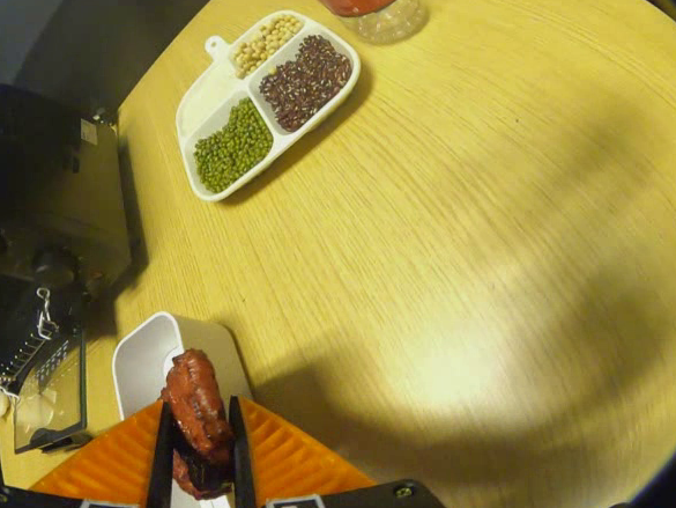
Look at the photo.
* **farther item, the black electric oven at pixel 23,233 vs pixel 43,36:** Pixel 43,36.
* **depth of pixel 177,432:** 10.7cm.
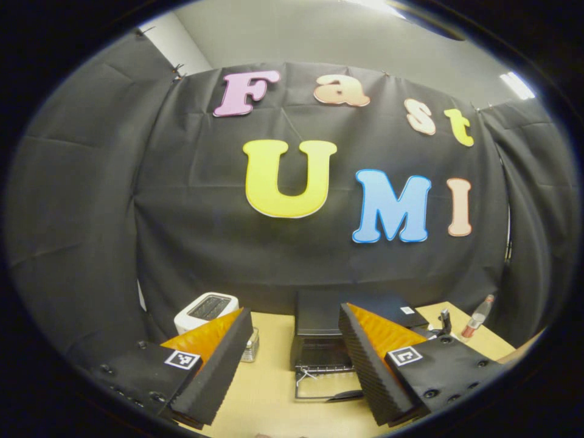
* **farther item, pixel 289,101 vs the white toaster at pixel 206,308:** Pixel 289,101.
* **depth of the open oven at pixel 323,341:** 39.3cm.
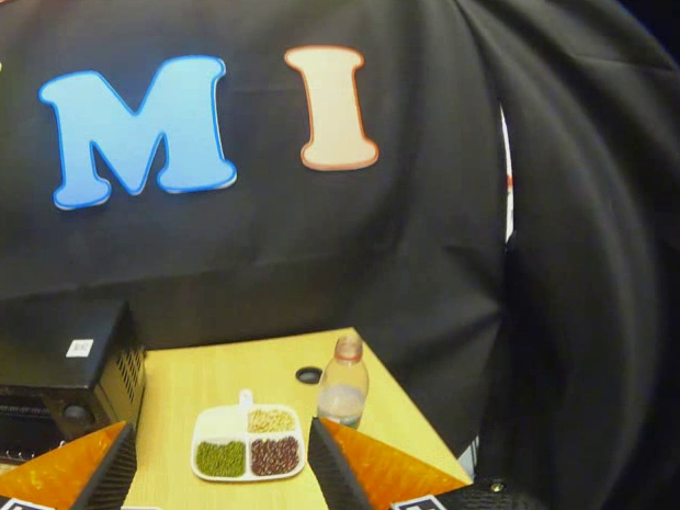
* **farther item, pixel 170,180 vs the oven at pixel 31,383:** Pixel 170,180.
* **depth of pixel 279,295:** 66.7cm.
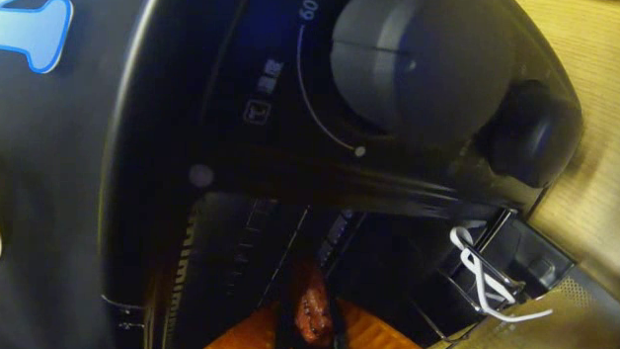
* **farther item, pixel 107,39 vs pixel 84,287:** Pixel 84,287.
* **depth of pixel 98,47:** 26.8cm.
